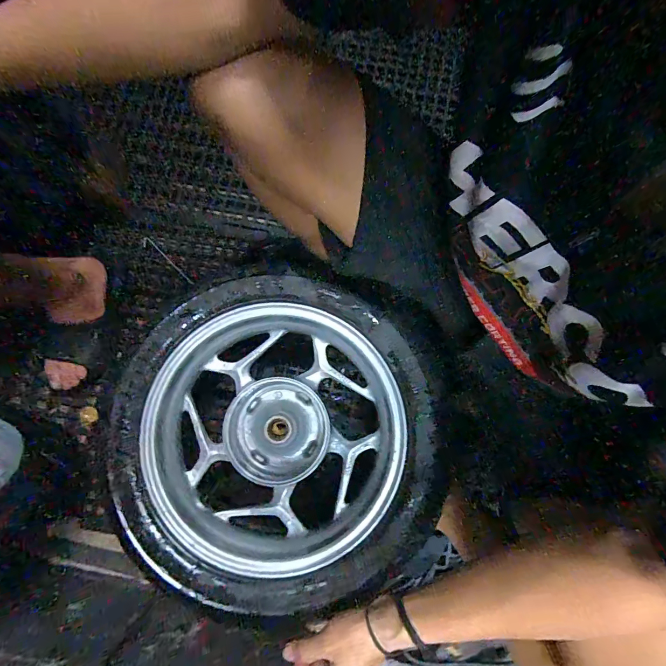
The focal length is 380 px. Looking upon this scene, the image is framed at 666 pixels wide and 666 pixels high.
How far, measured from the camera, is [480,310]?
355 mm

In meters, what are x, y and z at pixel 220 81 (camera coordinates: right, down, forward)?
(-0.099, -0.221, 0.333)

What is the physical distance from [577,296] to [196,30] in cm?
35.4

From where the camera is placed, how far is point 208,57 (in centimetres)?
32.3

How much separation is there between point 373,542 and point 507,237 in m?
0.401

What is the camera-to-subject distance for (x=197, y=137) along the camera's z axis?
390mm

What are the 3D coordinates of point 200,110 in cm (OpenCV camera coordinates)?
(-12.7, -21.2, 36.2)

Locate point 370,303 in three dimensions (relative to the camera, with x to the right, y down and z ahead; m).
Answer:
(0.052, -0.040, 0.519)

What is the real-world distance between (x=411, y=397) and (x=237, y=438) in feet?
0.887

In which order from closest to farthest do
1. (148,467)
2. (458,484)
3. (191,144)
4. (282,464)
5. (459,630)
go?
(459,630)
(191,144)
(458,484)
(148,467)
(282,464)

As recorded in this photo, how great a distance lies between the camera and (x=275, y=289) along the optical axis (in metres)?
0.542

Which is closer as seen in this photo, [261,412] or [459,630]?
[459,630]

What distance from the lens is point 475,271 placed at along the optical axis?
33.7 cm

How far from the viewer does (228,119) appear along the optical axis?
1.215 ft

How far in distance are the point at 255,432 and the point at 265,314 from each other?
185 mm

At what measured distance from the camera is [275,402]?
60.3 cm

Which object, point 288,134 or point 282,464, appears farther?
point 282,464

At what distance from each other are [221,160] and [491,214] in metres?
0.294

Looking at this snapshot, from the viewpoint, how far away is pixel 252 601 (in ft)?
1.518

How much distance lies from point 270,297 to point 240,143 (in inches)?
8.25

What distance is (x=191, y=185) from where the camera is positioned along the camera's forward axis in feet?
1.452

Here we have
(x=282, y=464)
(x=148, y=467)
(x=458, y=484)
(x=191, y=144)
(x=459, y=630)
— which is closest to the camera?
(x=459, y=630)

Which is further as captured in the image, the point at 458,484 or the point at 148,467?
the point at 148,467
